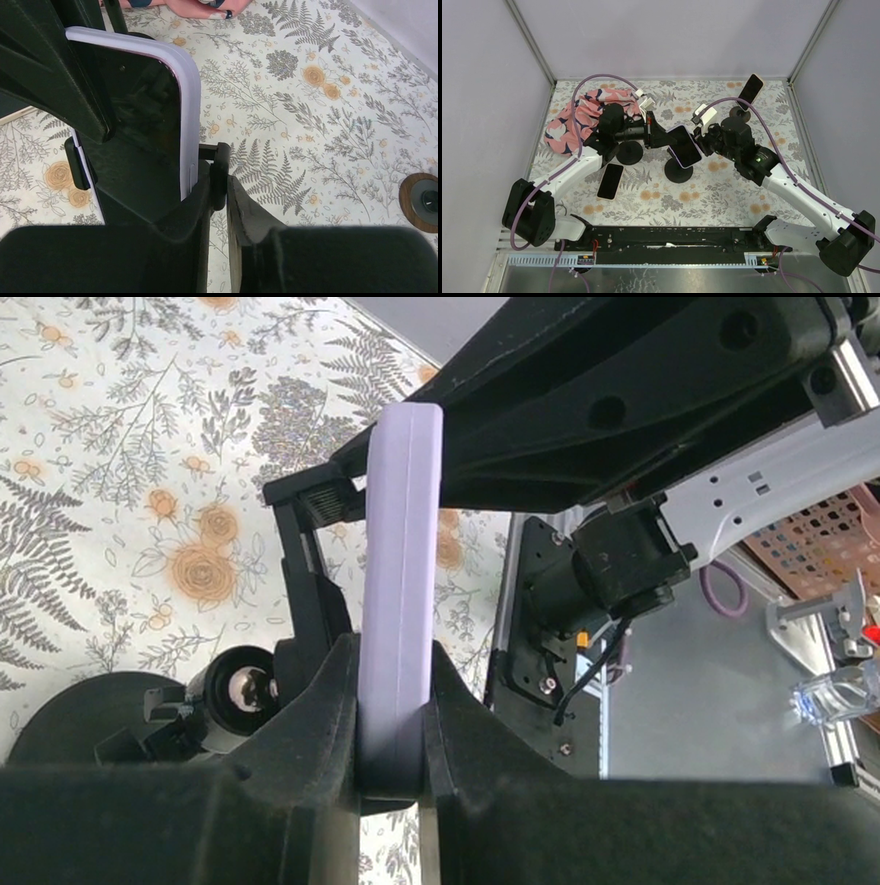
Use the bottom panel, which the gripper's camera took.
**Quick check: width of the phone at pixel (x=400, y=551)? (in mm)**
11 mm

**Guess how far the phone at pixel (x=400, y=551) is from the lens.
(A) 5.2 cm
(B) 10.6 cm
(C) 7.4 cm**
(B)

